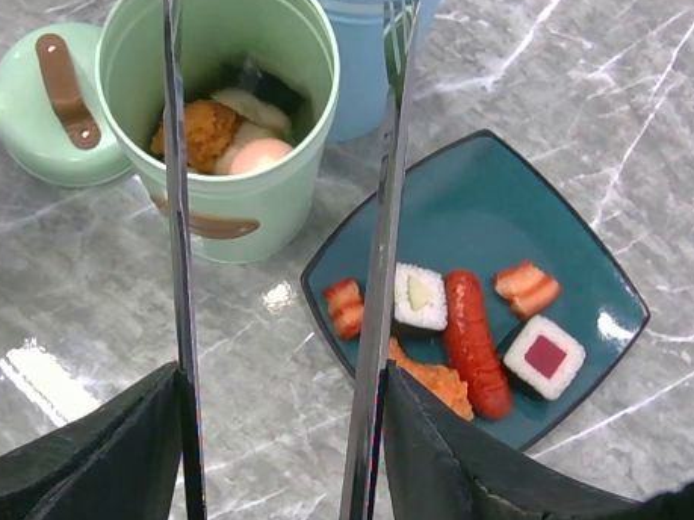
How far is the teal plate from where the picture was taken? Close to 39.6 centimeters.
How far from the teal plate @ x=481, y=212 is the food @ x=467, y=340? Roughly 9.2 centimeters.
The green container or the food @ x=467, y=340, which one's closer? It's the green container.
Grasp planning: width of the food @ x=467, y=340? The food @ x=467, y=340: about 2.7 centimeters.
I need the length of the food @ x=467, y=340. My estimate is 9.3 centimeters.
